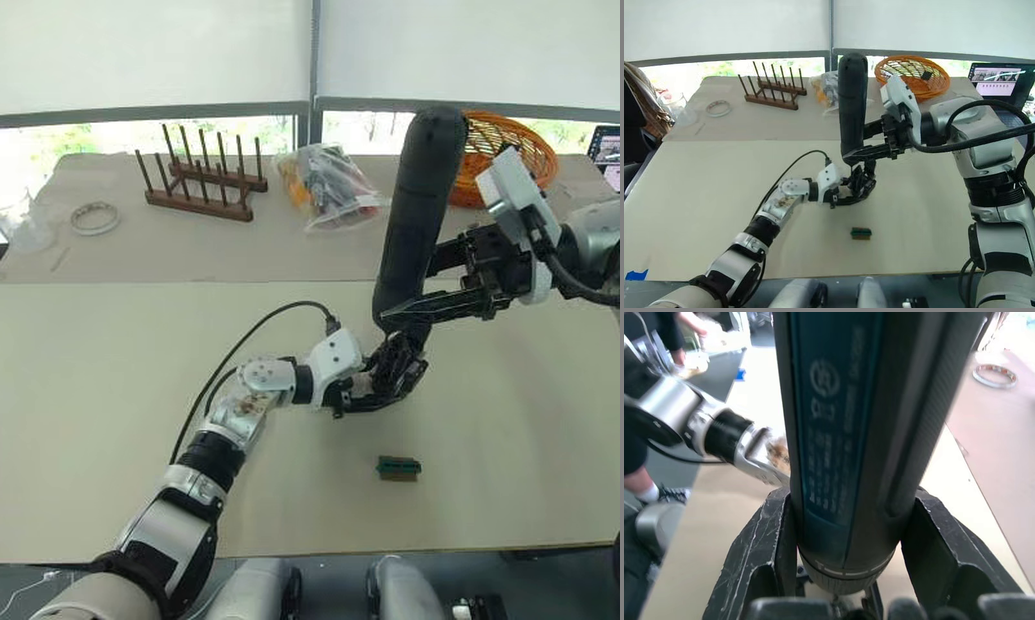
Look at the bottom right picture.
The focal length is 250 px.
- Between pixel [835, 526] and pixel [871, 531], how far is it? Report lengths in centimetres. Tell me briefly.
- ~1.0 centimeters
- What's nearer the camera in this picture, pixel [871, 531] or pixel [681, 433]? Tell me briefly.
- Pixel [871, 531], by the look of it.
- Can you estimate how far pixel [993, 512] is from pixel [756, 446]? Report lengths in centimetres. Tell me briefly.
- My estimate is 30.7 centimeters.
